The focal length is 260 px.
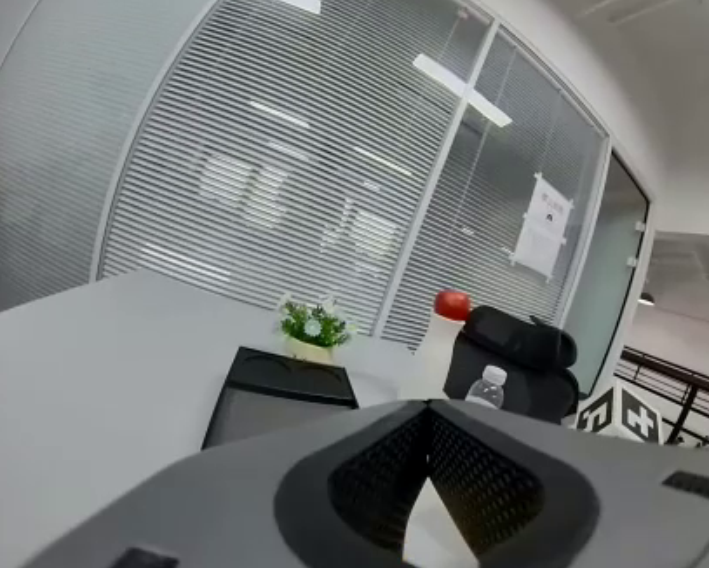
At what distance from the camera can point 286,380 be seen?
1.424 feet

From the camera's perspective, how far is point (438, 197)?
1.020 meters

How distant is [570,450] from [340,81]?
1170 mm

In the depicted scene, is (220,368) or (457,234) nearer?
(220,368)

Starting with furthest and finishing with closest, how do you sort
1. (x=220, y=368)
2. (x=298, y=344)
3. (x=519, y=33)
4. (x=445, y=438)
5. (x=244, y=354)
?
(x=519, y=33), (x=298, y=344), (x=220, y=368), (x=244, y=354), (x=445, y=438)

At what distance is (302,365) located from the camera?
19.69 inches

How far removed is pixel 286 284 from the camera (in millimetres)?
997

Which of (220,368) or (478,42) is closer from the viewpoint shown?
(220,368)

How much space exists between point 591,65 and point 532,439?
2.250m

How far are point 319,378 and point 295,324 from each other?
164 millimetres

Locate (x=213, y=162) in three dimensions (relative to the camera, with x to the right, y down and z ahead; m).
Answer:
(-0.516, -0.411, 0.873)

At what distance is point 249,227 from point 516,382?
3.391 ft

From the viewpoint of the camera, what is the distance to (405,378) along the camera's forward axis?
588mm

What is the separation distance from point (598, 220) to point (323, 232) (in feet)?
5.977

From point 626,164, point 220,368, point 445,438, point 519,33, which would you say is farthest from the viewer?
point 626,164

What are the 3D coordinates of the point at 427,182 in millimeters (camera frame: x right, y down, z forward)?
(285, -418, 990)

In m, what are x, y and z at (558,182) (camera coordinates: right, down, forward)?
(1.109, -0.577, 1.104)

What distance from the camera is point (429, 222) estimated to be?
103.4cm

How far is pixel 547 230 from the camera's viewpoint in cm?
114.4

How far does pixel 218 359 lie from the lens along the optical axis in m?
0.556

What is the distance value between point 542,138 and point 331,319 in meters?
1.409

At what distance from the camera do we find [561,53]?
2.946ft

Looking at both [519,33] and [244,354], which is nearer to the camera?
[244,354]
